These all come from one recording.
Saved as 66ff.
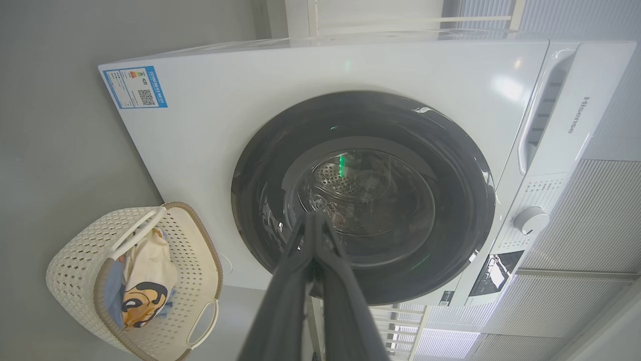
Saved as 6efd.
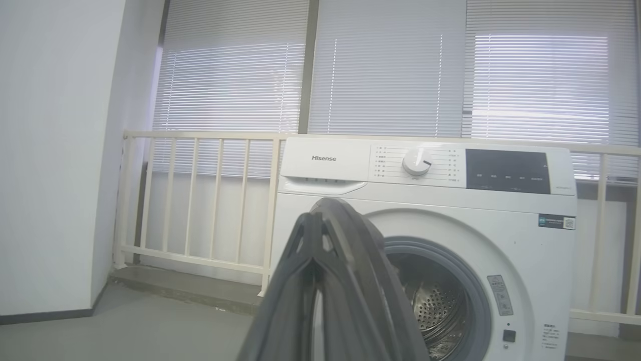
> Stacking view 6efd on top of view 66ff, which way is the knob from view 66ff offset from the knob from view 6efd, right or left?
right
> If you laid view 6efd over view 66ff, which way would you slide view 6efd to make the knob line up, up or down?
down
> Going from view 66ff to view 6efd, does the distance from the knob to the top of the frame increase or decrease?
decrease
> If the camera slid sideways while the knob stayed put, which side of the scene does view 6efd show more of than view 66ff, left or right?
right
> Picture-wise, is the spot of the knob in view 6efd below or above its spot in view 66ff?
above
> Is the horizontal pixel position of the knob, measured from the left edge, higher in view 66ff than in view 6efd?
yes
